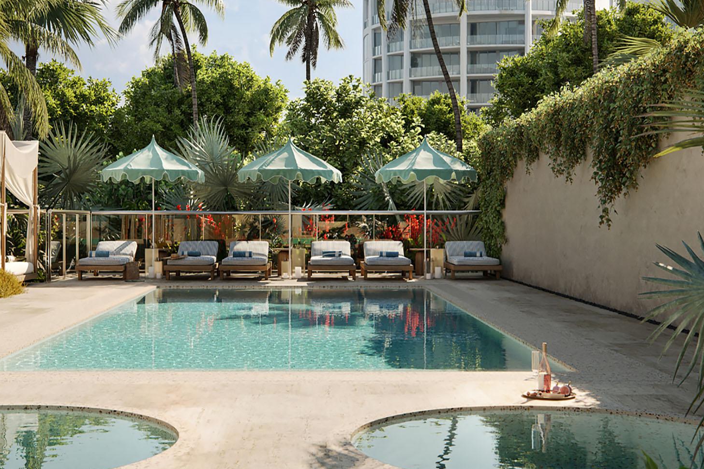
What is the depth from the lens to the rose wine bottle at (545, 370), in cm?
673.8
